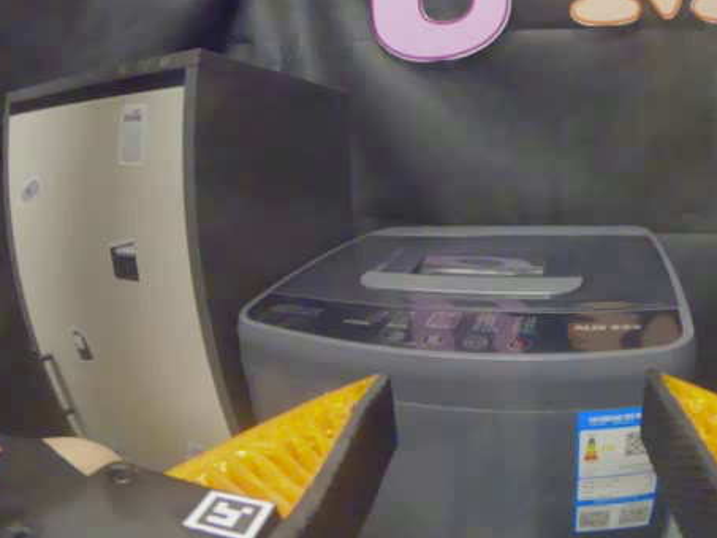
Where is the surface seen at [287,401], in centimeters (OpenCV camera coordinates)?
(-6.7, 12.9, 43.5)

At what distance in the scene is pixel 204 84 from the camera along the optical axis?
0.389m

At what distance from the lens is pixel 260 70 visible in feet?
1.506

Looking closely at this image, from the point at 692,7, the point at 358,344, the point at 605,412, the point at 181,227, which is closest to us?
the point at 605,412

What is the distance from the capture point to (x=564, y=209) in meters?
0.746

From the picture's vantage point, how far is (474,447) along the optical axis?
0.358 m

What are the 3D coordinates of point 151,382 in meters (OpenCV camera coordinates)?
(-0.225, 0.140, 0.506)

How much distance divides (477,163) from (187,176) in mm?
524

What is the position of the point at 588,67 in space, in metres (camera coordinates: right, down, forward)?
(0.330, -0.344, 0.658)

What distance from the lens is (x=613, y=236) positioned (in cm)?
55.4

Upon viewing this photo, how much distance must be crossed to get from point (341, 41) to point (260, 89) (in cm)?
48.5

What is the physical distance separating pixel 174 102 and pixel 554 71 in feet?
1.869

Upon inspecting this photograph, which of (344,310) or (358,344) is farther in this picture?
(344,310)

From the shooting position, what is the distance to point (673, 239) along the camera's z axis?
67.6cm

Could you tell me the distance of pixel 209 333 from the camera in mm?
448

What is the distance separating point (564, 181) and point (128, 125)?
0.613m

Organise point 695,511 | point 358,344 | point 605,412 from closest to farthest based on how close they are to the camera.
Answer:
point 695,511, point 605,412, point 358,344

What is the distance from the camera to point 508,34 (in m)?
0.699

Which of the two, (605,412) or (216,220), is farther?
(216,220)

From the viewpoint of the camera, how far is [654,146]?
651 mm

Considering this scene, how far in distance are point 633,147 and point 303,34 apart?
2.111 ft

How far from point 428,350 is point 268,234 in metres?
0.229

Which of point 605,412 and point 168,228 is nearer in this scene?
point 605,412
